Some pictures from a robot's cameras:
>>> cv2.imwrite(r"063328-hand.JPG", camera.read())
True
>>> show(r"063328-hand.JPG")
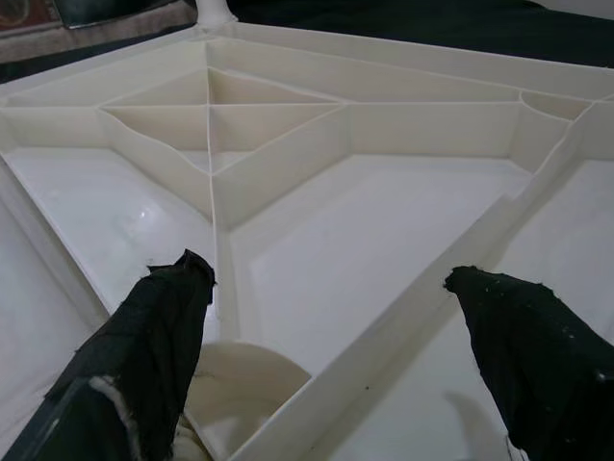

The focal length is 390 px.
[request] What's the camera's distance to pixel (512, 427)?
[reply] It's roughly 79mm from the lens.
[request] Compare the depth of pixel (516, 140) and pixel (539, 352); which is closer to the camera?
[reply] It's pixel (539, 352).
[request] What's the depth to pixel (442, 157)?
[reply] That's 251mm.
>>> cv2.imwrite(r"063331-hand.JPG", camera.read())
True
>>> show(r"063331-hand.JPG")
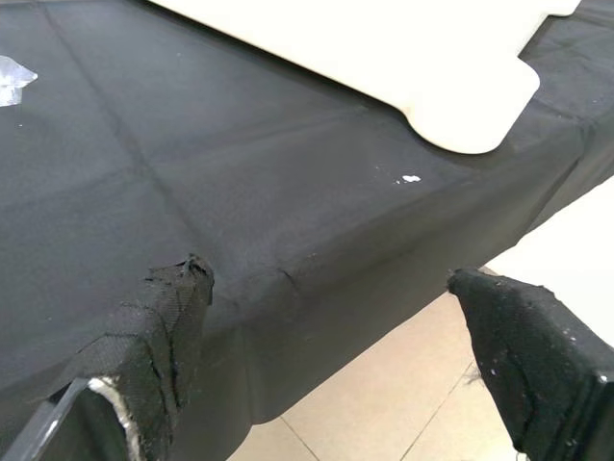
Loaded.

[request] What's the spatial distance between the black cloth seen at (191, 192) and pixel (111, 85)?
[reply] Estimated: 109mm.
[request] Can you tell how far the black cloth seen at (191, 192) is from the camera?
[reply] The black cloth seen at (191, 192) sits about 189mm away.
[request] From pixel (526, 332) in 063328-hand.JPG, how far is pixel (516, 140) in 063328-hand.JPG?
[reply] ~196mm
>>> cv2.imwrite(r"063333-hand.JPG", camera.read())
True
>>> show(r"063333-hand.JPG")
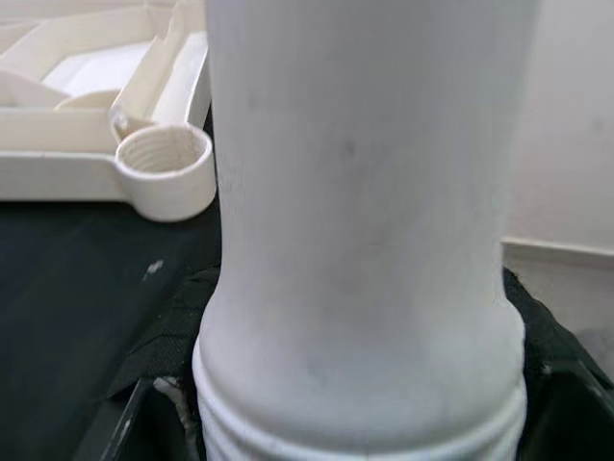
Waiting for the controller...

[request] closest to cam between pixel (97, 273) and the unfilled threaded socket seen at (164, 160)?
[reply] That's pixel (97, 273).
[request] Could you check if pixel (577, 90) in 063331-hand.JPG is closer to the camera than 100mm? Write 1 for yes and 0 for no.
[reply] 0
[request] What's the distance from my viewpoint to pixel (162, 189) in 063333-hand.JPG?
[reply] Roughly 255mm.
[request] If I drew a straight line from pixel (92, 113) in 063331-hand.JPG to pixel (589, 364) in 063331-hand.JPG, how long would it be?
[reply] roughly 244mm
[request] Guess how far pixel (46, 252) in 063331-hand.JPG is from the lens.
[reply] 154mm, roughly.
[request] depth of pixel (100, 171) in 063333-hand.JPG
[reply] Depth: 272mm.
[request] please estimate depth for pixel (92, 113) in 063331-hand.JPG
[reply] Around 219mm.
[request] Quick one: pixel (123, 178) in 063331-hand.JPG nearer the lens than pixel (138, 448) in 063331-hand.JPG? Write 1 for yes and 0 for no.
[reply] 0
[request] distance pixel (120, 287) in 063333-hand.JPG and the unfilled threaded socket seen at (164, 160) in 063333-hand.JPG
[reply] approx 96mm
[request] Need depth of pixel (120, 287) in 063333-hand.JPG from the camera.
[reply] The camera is 234mm from pixel (120, 287) in 063333-hand.JPG.
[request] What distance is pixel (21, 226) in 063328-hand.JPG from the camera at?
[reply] Pixel (21, 226) in 063328-hand.JPG sits about 244mm away.
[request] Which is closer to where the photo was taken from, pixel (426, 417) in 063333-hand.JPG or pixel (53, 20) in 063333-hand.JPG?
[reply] Should be pixel (426, 417) in 063333-hand.JPG.
